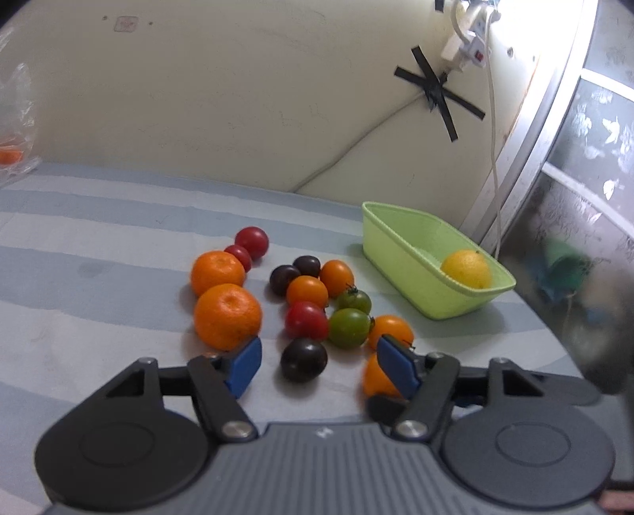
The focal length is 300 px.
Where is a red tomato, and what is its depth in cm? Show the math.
Location: (307, 321)
Edges: (285, 318), (328, 322)
Size in pixels = sqrt((328 - 285)**2 + (322 - 318)**2) = 43 px
Actual size ~ 2.8 cm
Depth = focal length * actual size / size in pixels = 300 * 2.8 / 43 = 19.5 cm
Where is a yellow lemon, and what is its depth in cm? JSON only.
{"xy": [467, 267], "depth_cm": 29.7}
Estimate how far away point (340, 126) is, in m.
0.43
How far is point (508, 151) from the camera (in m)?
0.53
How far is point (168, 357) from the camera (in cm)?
15.3
